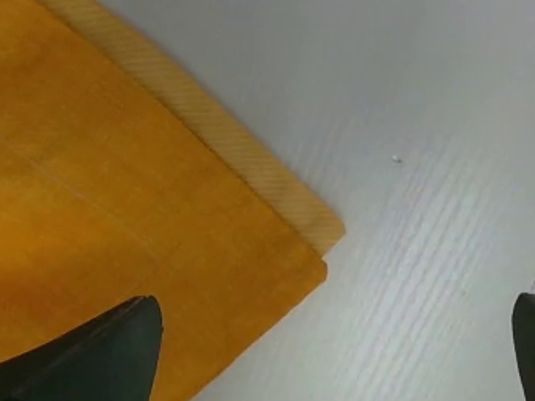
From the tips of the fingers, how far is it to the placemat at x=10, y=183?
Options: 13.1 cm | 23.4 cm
13.1 cm
